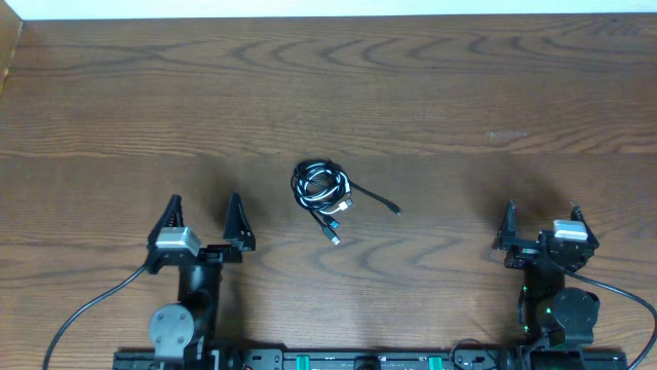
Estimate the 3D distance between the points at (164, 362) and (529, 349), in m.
0.48
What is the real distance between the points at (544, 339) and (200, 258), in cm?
49.3
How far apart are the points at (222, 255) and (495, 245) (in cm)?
41.6
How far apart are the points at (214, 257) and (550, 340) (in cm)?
46.2
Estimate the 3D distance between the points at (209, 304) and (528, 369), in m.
0.44
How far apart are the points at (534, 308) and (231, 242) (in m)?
0.43
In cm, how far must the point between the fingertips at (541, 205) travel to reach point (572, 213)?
4.8
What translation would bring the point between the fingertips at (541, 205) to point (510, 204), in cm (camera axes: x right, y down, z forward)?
-5.1, -0.2, -0.4
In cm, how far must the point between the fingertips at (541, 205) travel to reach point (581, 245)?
8.5
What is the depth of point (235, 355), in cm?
71.5
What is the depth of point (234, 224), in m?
0.65
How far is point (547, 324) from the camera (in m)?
0.61
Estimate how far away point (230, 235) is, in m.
0.64
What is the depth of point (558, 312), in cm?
58.3
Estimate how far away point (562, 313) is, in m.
0.58
